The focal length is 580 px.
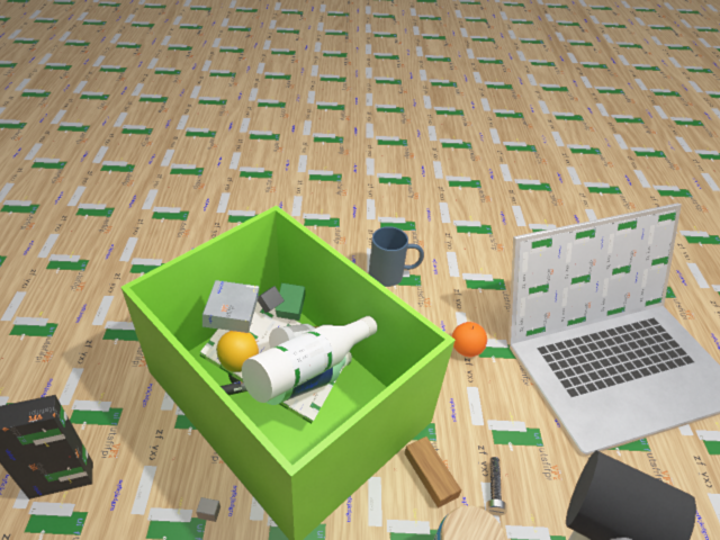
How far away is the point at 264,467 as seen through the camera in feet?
2.401

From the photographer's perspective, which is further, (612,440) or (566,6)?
(566,6)

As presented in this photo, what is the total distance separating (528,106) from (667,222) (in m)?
0.775

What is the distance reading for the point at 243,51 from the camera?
6.343 feet

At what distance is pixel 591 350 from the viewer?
3.586ft

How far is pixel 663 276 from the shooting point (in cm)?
115.4

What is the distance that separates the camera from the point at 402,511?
86.6 cm

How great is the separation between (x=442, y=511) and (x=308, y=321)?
1.375 ft

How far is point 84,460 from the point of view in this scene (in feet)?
2.747

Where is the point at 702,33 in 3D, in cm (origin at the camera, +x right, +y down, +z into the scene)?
(127.7, -88.6, 222.7)

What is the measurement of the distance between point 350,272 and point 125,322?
47.1 cm

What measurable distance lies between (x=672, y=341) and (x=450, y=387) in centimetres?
44.4

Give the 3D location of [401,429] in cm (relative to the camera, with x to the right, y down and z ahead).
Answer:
(6.1, 23.9, 87.3)

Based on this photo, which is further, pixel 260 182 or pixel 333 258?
pixel 260 182

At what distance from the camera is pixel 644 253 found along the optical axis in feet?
3.658

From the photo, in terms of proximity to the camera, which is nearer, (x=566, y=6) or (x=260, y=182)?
(x=260, y=182)

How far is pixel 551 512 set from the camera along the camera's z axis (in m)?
0.882

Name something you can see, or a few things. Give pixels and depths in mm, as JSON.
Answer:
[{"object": "box", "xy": [231, 306], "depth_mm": 898}, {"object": "cube", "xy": [270, 299], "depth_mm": 977}, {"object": "block", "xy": [208, 510], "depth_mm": 821}, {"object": "laptop", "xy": [611, 332], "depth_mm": 1127}]
